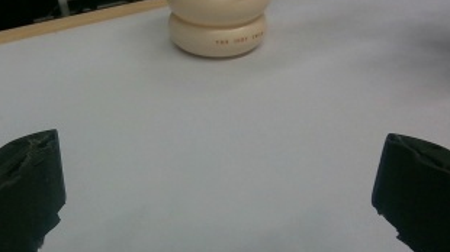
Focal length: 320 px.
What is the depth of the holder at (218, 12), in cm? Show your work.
True span ~ 8.9 cm
Edge pixels: (170, 7), (266, 7)
Span in the image = 266 - 170 = 96 px
Depth = focal length * true span / span in the image = 320 * 8.9 / 96 = 29.7 cm
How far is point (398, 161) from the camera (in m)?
0.079
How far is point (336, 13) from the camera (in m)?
0.392
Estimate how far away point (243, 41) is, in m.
0.300
